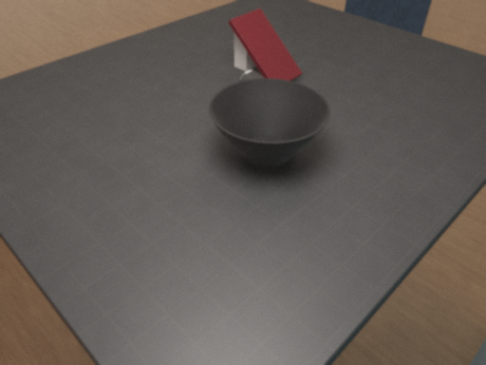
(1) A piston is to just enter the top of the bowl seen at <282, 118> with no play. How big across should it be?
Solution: 21 centimeters.
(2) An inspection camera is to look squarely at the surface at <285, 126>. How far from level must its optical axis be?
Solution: 35 degrees.
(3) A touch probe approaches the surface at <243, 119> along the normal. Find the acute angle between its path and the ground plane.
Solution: 34 degrees.
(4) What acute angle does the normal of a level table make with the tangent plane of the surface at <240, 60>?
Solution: 0 degrees.
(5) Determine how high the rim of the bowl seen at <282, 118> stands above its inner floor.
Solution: 9 centimeters.
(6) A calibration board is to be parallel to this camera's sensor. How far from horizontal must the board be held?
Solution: 48 degrees.
